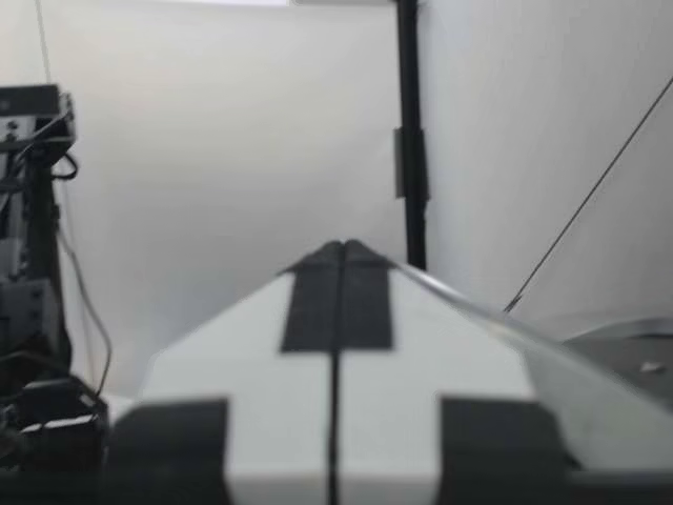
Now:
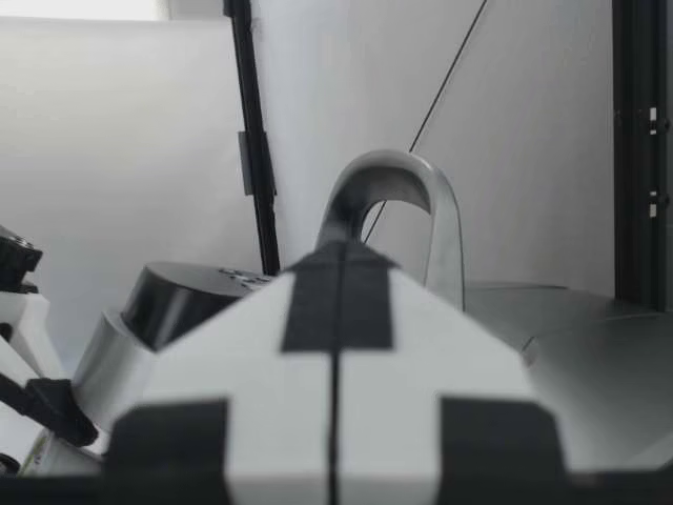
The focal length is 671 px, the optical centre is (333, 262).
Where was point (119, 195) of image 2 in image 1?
[261, 191]
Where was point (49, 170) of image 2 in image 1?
[193, 162]
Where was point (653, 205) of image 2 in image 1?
out of view
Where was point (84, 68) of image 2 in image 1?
[236, 56]
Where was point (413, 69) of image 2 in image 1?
[631, 51]
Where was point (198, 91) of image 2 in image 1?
[353, 82]
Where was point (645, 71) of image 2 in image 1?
out of view
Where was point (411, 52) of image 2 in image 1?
[630, 29]
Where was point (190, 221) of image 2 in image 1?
[334, 223]
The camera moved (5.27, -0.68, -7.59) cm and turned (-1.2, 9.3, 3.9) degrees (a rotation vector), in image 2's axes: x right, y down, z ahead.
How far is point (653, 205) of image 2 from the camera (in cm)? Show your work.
Same point in image 1: out of view, so can't triangulate
Depth ≈ 36.6 cm
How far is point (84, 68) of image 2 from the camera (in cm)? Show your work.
Same point in image 1: (236, 56)
Lens distortion: small
Without the rotation = (236, 56) rotated by (1.2, -9.3, -3.9) degrees = (105, 43)
Disparity in y = 43 - 68 = -25 px
Pixels from centre = 43 - 262 = -219 px
Depth = (focal length * move down - pixels from centre * move ahead) / disparity = (671 * (-0.68) - (-219) * (-7.59)) / (-25) = (-456.28 - 1662.21) / (-25) = -2118.49 / (-25) = 84.7 cm
